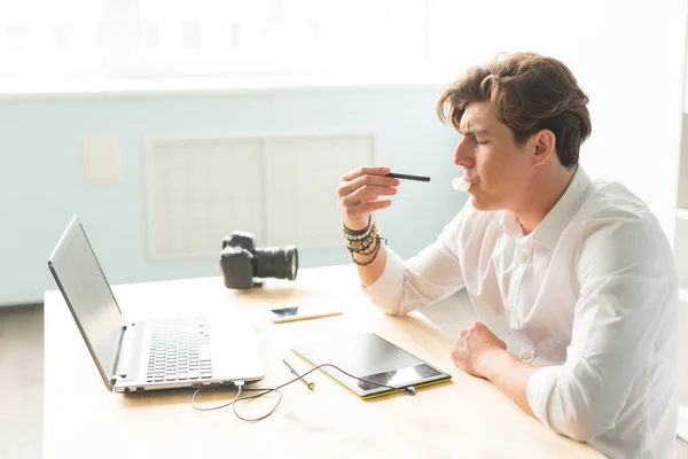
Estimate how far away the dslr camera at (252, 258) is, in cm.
208.8
